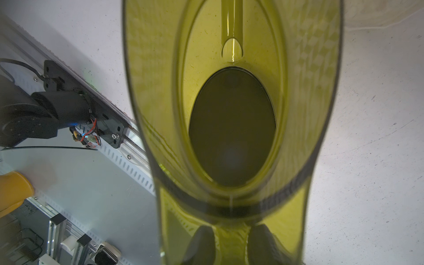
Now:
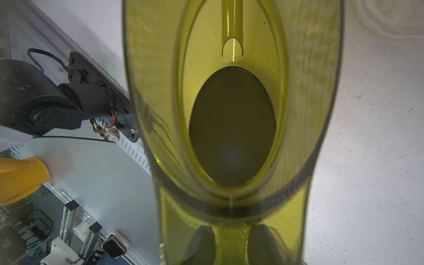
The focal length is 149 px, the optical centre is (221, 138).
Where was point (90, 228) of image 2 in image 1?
[78, 240]
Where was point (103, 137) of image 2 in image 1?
[84, 145]
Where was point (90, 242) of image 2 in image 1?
[80, 256]
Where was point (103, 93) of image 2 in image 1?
[80, 100]
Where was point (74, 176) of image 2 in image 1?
[58, 188]
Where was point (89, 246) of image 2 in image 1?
[79, 260]
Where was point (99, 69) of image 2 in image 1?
[76, 76]
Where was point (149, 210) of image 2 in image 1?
[137, 216]
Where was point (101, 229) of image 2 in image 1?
[90, 242]
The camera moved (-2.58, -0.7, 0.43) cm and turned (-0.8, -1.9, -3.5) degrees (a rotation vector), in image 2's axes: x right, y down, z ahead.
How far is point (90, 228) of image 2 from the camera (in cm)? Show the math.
Same point in image 1: (78, 240)
Lens distortion: small, but non-square pixels can throw off triangulation
Depth: about 51.9 cm
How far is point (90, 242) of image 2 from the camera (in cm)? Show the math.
Same point in image 1: (80, 256)
Lens distortion: small, but non-square pixels can throw off triangulation
Depth: about 55.2 cm
